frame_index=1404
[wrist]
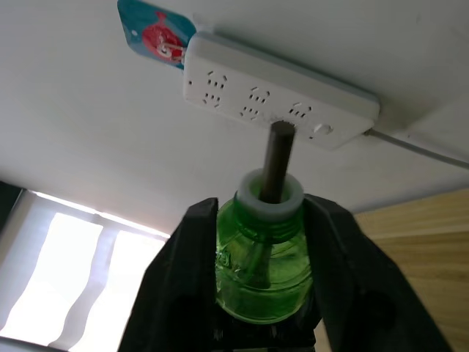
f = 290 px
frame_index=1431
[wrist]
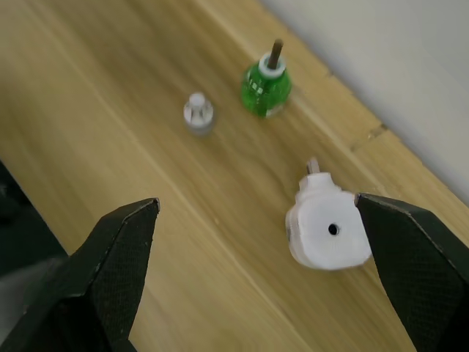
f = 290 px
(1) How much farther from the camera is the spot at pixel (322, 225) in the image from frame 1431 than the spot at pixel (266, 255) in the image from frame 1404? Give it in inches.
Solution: 4.7 inches
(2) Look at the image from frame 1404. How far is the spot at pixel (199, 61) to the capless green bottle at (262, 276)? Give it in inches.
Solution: 8.0 inches
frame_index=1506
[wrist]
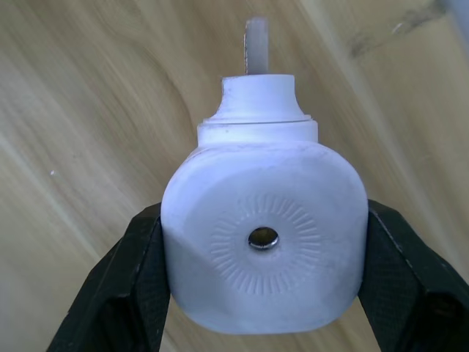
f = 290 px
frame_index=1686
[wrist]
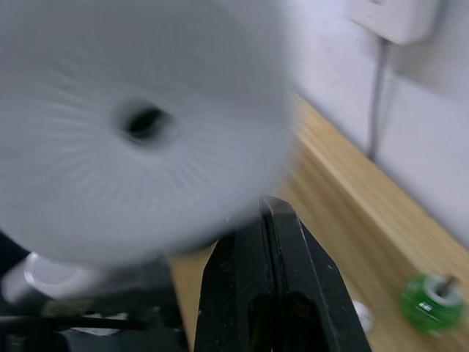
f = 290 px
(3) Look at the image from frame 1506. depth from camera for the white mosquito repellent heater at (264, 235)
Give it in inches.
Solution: 3.3 inches
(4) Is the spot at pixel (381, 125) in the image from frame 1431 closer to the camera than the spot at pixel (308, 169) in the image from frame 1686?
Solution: yes
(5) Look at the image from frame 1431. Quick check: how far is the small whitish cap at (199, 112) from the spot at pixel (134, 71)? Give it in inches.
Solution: 3.2 inches
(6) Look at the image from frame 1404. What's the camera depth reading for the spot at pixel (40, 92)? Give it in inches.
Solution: 17.6 inches
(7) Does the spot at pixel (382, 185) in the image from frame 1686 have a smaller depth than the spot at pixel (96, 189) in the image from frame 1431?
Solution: no
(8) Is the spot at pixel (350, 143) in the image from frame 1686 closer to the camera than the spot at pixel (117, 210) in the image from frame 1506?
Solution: no
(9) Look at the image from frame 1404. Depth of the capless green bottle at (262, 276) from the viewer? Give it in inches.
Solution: 3.8 inches
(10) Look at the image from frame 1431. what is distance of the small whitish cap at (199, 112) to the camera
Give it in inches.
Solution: 9.7 inches
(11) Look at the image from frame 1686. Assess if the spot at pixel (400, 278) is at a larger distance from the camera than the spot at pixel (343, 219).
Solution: no
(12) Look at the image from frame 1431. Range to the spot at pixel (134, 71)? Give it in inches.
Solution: 10.6 inches
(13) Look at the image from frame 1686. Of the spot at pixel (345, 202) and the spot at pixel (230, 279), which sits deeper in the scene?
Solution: the spot at pixel (345, 202)
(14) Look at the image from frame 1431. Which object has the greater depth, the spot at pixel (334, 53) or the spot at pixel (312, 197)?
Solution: the spot at pixel (334, 53)
